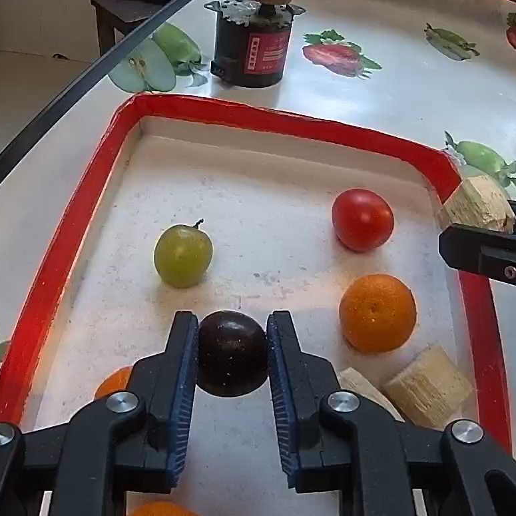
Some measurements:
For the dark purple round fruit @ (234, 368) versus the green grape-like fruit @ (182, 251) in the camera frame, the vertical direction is down.
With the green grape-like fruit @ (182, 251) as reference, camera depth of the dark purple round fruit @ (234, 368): closer.
